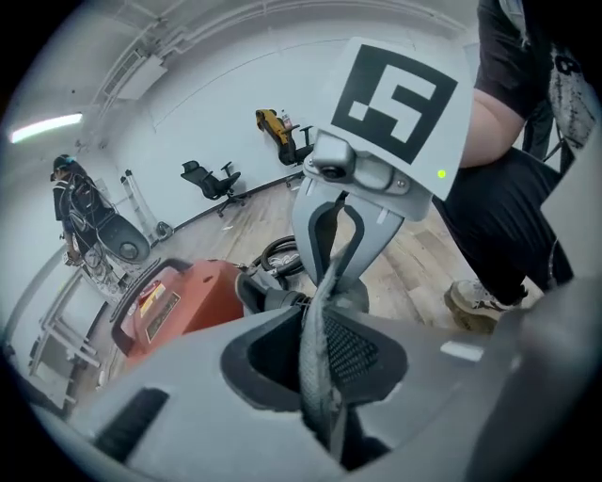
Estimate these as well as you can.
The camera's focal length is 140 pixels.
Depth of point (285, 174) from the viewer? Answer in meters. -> approx. 2.353m
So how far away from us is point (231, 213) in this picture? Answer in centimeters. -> approx. 195.6cm
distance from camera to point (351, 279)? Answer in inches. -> approx. 5.0in
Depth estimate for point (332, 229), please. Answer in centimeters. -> approx. 16.2cm
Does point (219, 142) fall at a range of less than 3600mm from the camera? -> yes
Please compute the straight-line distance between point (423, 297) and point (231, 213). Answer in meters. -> approx. 2.249m
